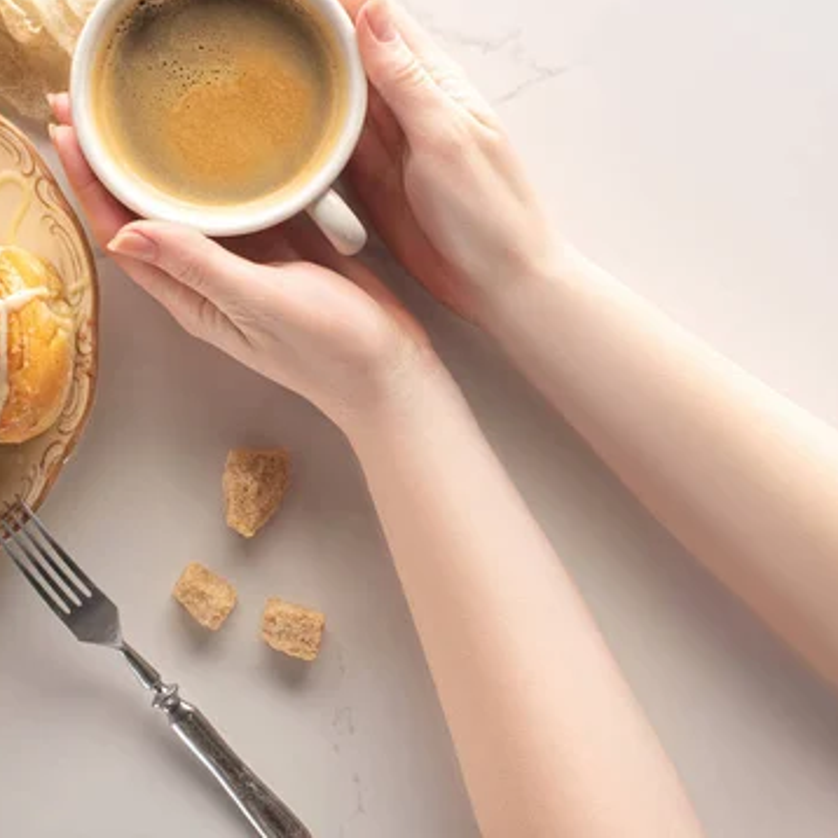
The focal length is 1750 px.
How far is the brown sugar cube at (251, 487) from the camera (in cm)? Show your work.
Endpoints: (253, 447), (253, 538)
True span ≈ 3.4 cm
Apparent span = 538 − 447 = 91 px
Distance from the camera = focal length × true span / apparent span = 1750 × 3.4 / 91 = 65.4 cm
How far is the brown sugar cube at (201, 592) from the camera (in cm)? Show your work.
Endpoints: (177, 578), (231, 614)
True span ≈ 2.4 cm
Apparent span = √((231 − 177)² + (614 − 578)²) = 65 px
Distance from the camera = focal length × true span / apparent span = 1750 × 2.4 / 65 = 64.6 cm
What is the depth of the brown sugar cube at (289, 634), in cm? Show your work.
Endpoints: (261, 620), (323, 638)
True span ≈ 2.4 cm
Apparent span = √((323 − 261)² + (638 − 620)²) = 65 px
Distance from the camera = focal length × true span / apparent span = 1750 × 2.4 / 65 = 64.6 cm
